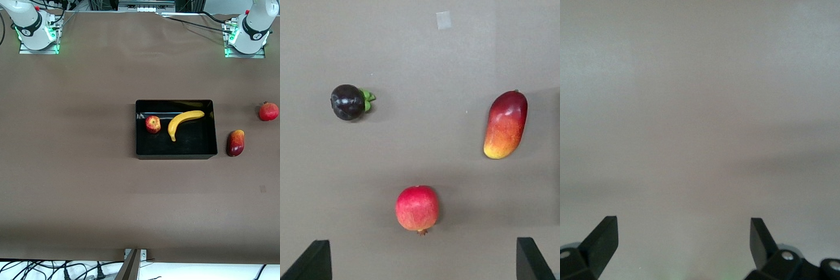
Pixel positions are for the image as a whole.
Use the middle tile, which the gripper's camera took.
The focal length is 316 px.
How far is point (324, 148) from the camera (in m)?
0.59
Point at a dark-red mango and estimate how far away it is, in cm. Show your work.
Pixel: (506, 125)
Endpoints: (498, 158), (512, 91)
Size in pixels = sqrt((512 - 498)^2 + (158 - 91)^2) = 68 px
True size ≈ 11.7 cm
Distance from the camera = focal length * true size / size in pixels = 316 * 11.7 / 68 = 54.4 cm
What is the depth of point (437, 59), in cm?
56.3
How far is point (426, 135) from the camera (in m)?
0.58
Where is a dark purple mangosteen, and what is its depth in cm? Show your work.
Pixel: (348, 101)
Endpoints: (331, 93), (366, 111)
Size in pixels = sqrt((366 - 331)^2 + (111 - 93)^2) = 39 px
True size ≈ 6.4 cm
Distance from the camera = focal length * true size / size in pixels = 316 * 6.4 / 39 = 51.9 cm
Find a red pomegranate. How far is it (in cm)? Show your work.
Pixel: (417, 208)
Endpoints: (417, 186), (417, 232)
Size in pixels = 232 - 186 = 46 px
True size ≈ 7.9 cm
Distance from the camera = focal length * true size / size in pixels = 316 * 7.9 / 46 = 54.3 cm
